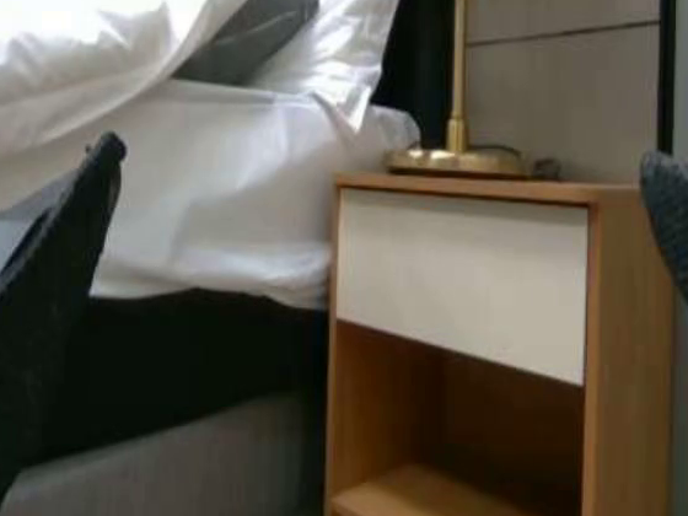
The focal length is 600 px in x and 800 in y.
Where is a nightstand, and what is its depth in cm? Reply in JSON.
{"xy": [503, 333], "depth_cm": 69.8}
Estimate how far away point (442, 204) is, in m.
0.750
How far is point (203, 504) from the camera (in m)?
0.807
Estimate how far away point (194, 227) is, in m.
0.750
